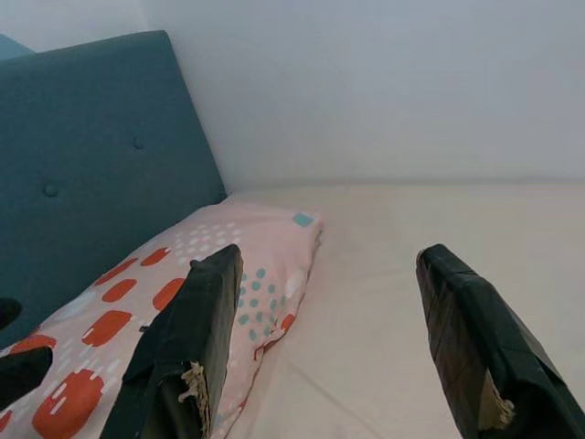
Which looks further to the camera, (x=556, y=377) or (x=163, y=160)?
(x=163, y=160)

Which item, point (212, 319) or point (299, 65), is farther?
point (299, 65)

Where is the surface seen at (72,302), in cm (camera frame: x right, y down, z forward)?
(-31.6, 12.3, 53.6)

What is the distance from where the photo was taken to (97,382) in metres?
0.405

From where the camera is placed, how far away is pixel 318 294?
0.629 meters

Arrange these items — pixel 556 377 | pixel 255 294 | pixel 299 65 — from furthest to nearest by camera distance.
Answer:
pixel 299 65
pixel 255 294
pixel 556 377

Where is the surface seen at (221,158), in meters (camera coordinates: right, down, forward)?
(-0.192, -0.158, 1.015)

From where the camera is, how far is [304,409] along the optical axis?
18.10 inches

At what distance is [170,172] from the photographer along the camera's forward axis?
2.858 ft

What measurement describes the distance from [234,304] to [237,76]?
85.3cm

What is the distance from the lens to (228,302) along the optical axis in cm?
9.1

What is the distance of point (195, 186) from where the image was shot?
944 millimetres

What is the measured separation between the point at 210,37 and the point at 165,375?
911mm

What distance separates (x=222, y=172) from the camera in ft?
3.408

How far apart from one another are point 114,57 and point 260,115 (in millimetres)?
331

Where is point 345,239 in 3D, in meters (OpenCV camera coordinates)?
(0.103, 0.044, 0.730)

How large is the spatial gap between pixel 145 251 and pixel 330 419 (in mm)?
390

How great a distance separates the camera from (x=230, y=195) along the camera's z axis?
1063mm

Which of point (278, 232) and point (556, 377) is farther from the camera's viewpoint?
point (278, 232)

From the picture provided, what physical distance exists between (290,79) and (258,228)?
0.387 meters

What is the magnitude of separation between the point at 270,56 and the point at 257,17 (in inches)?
3.12

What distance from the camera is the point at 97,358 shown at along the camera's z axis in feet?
1.411

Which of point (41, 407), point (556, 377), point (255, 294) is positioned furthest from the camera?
point (255, 294)
